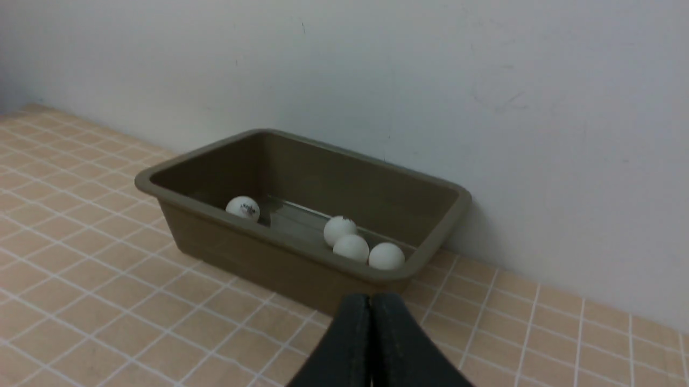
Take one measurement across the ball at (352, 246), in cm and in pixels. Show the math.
True span ≈ 3.7 cm
Opposite edges: (337, 241), (368, 252)
Span in the image = √((368 − 337)² + (252 − 241)²) = 33 px
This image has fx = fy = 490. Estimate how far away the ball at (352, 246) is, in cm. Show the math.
Depth = focal length × true span / span in the image = 490 × 3.7 / 33 = 54.9 cm
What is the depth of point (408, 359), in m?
0.084
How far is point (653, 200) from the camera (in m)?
0.488
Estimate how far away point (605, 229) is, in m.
0.520
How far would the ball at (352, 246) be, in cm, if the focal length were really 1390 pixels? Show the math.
Depth = focal length × true span / span in the image = 1390 × 3.7 / 33 = 155.8 cm
